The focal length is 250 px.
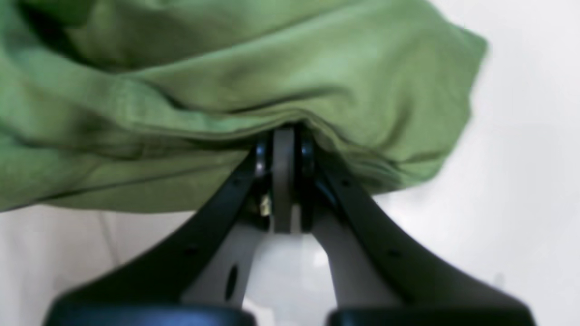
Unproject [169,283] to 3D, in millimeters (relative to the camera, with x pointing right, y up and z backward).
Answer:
(-24, -24, -49)

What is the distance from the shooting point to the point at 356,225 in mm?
65

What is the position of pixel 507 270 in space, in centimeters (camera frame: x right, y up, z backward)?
(12.8, -6.3, -14.5)

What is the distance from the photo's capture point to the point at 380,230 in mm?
64

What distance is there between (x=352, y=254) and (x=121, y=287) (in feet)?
0.171

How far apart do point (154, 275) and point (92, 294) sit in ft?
0.034

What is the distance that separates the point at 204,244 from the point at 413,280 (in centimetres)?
4.7

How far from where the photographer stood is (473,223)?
14.6 cm

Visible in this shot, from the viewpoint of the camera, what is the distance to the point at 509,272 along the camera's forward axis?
14.5cm

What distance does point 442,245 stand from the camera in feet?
0.482

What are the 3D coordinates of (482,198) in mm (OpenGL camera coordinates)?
(112, -21, -144)

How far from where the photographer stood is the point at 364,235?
62 mm

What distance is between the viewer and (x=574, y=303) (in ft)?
0.469

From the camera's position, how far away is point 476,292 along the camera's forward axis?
0.048m

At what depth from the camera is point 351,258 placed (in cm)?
6.6
